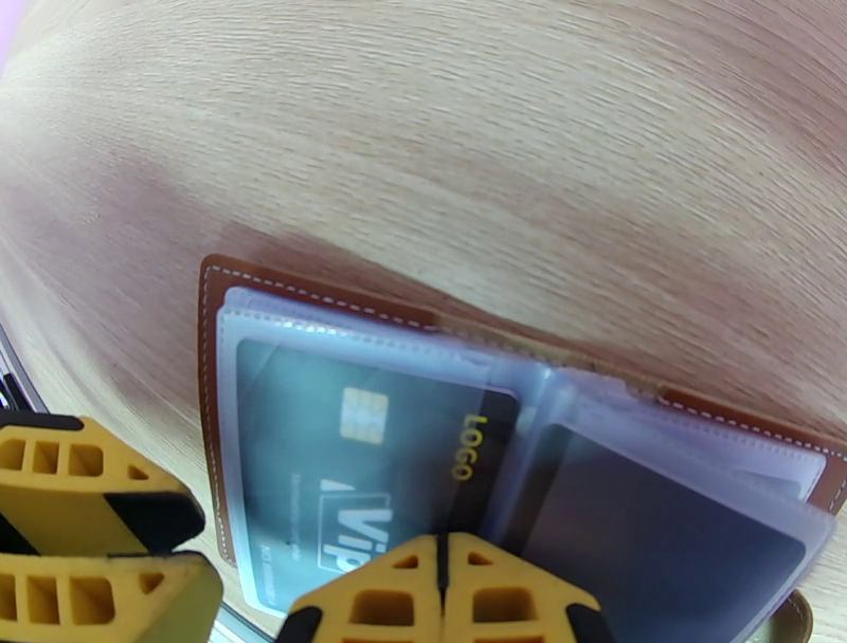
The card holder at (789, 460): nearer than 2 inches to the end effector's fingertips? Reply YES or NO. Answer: NO
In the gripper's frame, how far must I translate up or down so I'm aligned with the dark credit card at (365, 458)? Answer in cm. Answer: Up 2.4 centimeters
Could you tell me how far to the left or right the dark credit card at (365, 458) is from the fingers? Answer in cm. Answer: Left 1.7 centimeters
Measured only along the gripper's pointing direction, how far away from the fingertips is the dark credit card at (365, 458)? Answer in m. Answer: 0.006 meters
